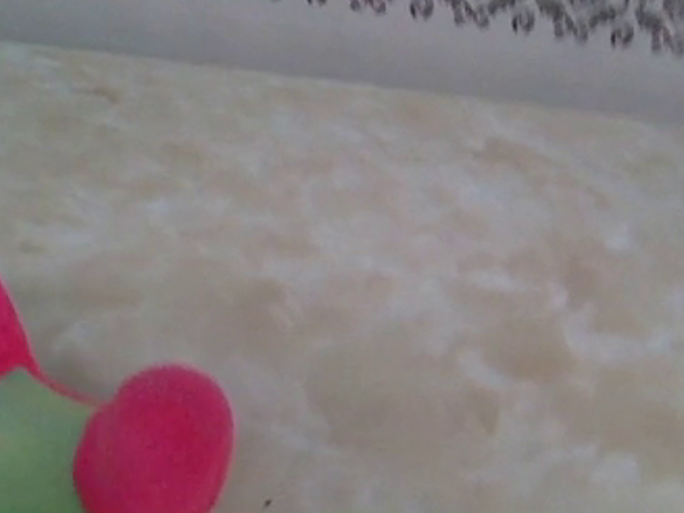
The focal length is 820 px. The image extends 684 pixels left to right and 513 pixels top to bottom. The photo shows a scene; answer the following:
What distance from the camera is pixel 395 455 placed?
0.929ft

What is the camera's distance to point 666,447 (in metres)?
0.30

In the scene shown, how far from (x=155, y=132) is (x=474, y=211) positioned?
16.3cm

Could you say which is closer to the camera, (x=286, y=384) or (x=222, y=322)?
(x=286, y=384)

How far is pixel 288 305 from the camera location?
0.33 metres

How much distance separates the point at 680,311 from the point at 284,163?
0.20 metres

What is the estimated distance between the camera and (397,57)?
484 mm

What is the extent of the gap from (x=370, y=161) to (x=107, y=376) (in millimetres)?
183

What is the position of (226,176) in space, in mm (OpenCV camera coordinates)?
(-55, -38, 393)

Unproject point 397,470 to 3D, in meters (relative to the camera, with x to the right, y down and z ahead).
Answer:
(0.019, 0.073, 0.279)

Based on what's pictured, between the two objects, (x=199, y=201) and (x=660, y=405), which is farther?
(x=199, y=201)

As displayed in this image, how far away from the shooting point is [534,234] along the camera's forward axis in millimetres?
390

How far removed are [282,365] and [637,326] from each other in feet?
0.51

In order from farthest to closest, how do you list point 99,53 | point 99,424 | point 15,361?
point 99,53
point 15,361
point 99,424

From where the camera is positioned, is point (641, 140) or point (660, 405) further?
point (641, 140)

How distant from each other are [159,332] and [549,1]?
11.68 inches

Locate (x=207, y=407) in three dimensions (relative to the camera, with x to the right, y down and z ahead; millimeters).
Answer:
(-32, 36, 194)

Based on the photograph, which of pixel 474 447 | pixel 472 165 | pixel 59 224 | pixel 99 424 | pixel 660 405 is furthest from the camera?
pixel 472 165

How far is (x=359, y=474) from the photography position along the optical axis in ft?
0.91

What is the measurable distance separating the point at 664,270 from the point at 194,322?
21.9cm

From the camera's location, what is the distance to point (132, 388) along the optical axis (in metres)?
0.20

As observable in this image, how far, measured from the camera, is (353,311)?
0.34 metres

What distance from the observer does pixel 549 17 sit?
1.541 ft
